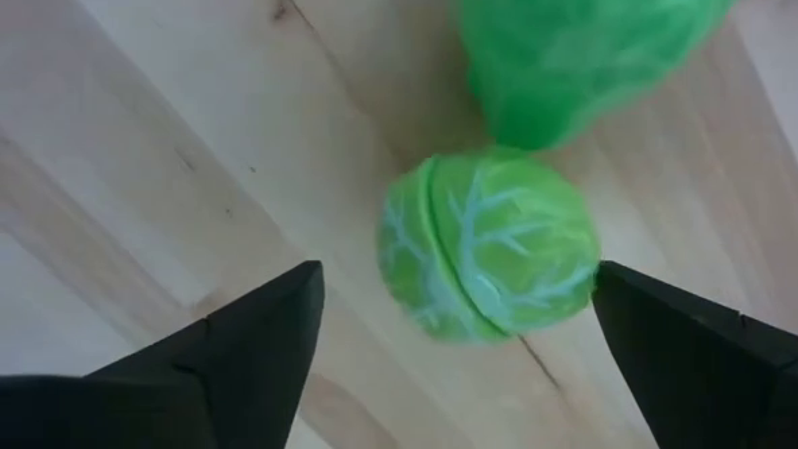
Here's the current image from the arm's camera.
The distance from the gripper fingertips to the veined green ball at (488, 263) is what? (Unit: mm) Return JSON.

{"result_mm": 23}

